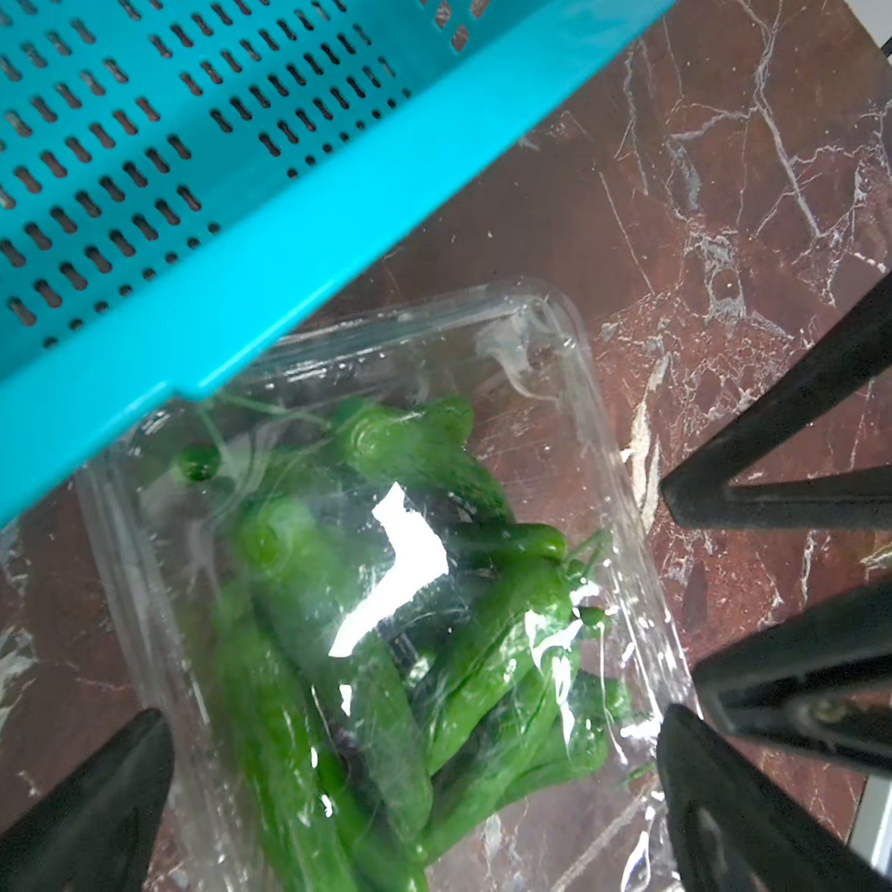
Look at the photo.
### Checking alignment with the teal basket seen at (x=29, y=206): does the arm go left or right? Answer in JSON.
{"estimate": "left"}

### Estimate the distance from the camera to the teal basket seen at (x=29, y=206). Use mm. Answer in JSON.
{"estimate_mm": 157}

